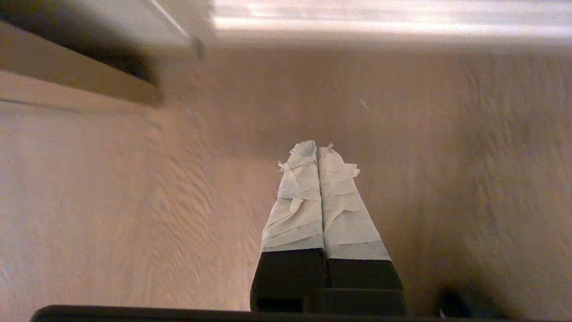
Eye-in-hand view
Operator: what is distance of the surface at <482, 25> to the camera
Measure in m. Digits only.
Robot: 0.497
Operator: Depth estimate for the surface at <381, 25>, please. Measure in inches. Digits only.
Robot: 19.5
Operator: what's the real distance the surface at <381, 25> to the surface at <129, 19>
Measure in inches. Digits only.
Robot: 15.5
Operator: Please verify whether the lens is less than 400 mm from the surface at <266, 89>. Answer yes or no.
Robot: No
